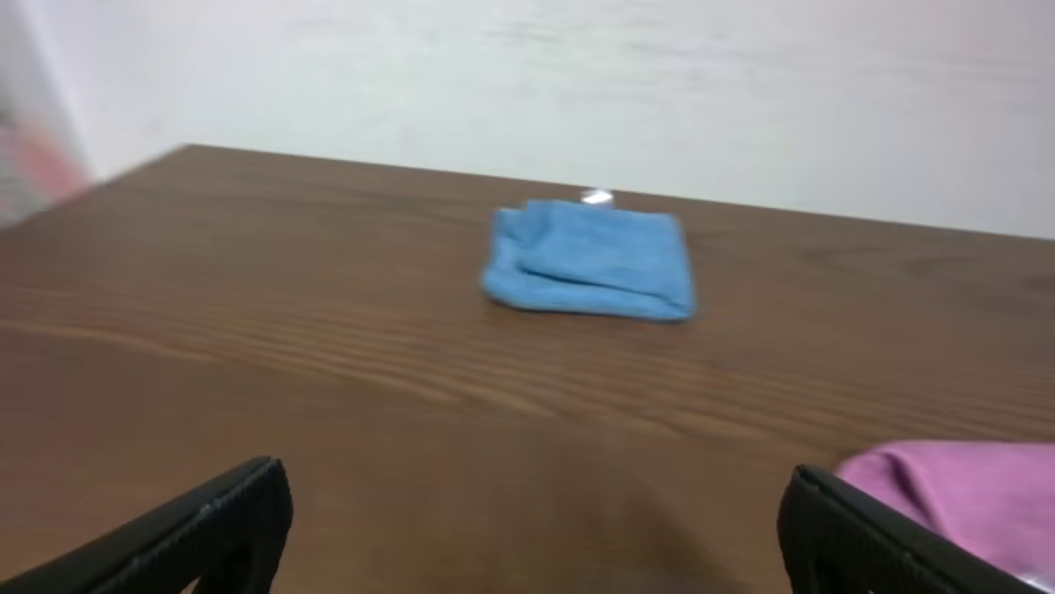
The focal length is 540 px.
Set the gripper width for the blue cloth at x=587, y=258: how wide is it? No need to be exact. -> 6 inches
Looking at this photo, what's the depth of the purple cloth at x=973, y=487? No need to be exact. -> 11 inches
what is distance between the blue cloth at x=587, y=258 and the purple cloth at x=973, y=487
No need to be exact. -> 11 inches
How far away from the viewer does the blue cloth at x=587, y=258 sit? No need to be exact. -> 17 inches
